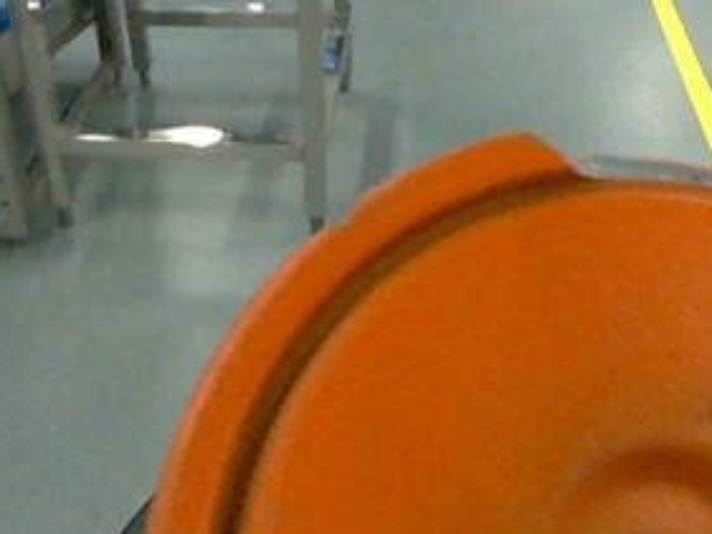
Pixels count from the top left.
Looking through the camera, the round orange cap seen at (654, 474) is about 79 millimeters away.
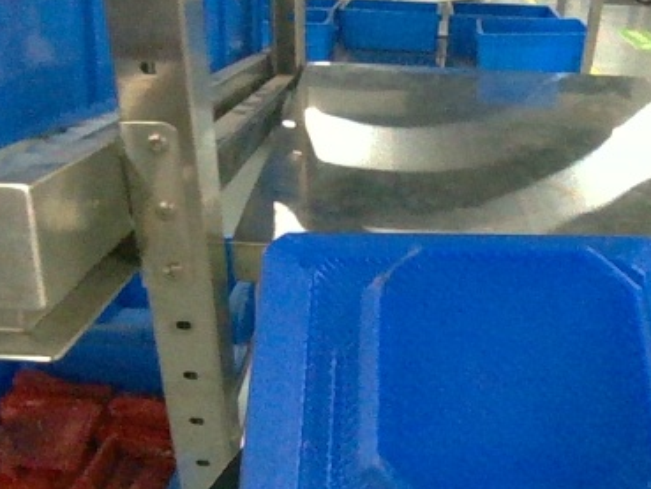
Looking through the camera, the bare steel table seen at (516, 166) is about 776 millimeters away.
